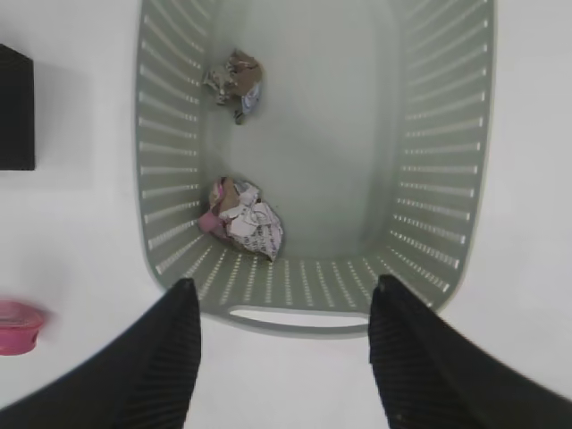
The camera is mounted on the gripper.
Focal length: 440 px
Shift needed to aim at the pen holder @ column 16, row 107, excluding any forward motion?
153 mm left and 14 mm up.

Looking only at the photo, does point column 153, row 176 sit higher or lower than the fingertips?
Higher.

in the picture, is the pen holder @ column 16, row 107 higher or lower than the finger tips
Higher.

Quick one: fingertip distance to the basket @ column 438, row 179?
144 mm.

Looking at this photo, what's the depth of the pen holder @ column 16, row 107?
259 mm.

